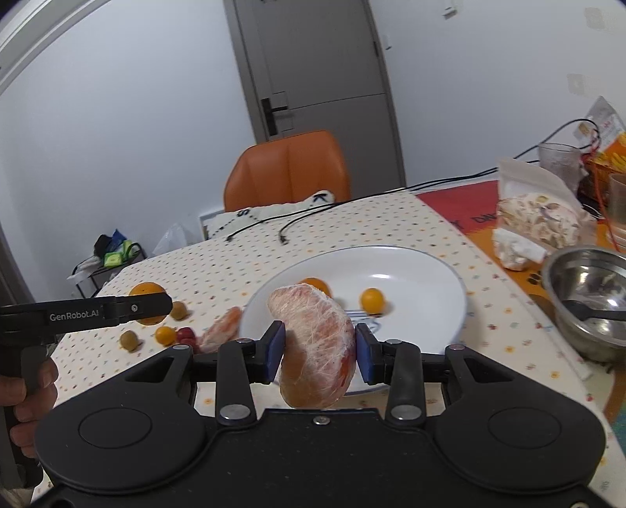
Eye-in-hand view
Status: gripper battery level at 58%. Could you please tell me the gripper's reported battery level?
The gripper's battery level is reported as 58%.
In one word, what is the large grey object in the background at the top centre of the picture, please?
Door
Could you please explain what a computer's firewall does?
A firewall monitors network traffic and blocks connections that its rules don't allow.
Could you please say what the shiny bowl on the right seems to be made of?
The bowl seems to be made of metal.
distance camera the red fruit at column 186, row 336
Approximately 292 millimetres
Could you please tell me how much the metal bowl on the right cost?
I'm sorry, but the bowl's price can't be told from the photo.
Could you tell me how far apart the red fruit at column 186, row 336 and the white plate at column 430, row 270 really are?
Approximately 271 millimetres
